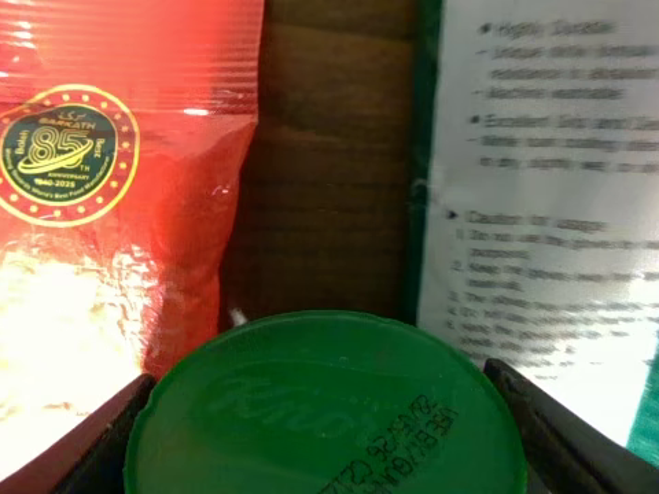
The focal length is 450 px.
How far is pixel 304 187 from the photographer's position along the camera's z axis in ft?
0.331

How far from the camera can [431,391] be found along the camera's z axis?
73mm

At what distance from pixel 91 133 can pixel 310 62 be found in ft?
0.147

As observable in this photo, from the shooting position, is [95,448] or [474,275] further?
[474,275]

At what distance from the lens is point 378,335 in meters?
0.078

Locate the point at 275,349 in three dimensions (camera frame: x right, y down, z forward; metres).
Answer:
(-0.009, 0.017, 0.076)

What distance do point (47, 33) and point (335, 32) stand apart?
5.4 centimetres

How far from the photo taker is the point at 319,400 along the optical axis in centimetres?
7.1

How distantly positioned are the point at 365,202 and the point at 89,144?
5.7 centimetres

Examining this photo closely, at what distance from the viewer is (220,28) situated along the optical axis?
0.082m

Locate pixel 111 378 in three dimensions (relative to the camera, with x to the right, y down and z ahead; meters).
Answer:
(-0.046, 0.028, 0.092)

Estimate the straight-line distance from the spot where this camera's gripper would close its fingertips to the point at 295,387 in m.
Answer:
0.026

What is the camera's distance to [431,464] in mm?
65

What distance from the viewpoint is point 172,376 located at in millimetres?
73

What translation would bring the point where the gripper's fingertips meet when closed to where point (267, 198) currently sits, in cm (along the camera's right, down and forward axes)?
(-1.0, -4.6, 0.8)

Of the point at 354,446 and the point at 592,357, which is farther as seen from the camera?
the point at 592,357

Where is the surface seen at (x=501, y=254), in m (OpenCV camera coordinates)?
(0.035, 0.002, 0.093)

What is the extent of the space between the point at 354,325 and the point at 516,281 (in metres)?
0.039

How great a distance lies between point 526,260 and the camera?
9.3 cm

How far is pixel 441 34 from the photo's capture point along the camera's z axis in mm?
81

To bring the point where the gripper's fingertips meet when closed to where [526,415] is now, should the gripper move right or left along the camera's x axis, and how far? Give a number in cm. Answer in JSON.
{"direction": "right", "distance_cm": 3.5}

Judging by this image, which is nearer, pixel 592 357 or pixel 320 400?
pixel 320 400

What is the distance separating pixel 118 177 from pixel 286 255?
42mm

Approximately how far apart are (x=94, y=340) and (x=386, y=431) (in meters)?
0.061
